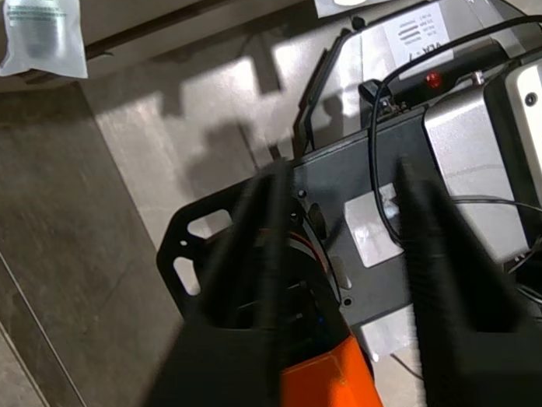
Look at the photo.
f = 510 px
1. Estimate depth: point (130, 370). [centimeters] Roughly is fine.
82 centimeters
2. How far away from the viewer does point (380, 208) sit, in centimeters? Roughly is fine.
40 centimeters
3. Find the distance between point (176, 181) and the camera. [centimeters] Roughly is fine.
115 centimeters
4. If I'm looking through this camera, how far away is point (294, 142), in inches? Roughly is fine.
43 inches
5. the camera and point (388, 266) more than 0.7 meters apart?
no
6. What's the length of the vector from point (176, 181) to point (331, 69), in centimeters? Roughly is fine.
47 centimeters
